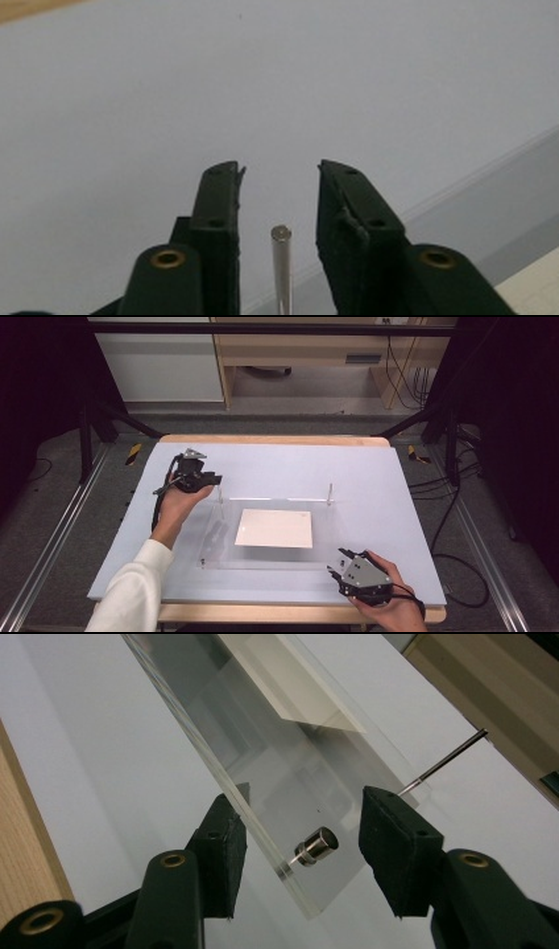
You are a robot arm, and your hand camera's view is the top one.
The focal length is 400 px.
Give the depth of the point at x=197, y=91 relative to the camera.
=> 230 millimetres
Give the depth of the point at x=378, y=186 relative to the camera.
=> 213 millimetres
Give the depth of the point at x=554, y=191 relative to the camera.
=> 227 millimetres
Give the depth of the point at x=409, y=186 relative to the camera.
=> 216 millimetres
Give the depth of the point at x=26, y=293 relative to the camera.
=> 159 millimetres
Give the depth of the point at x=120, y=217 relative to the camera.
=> 184 millimetres
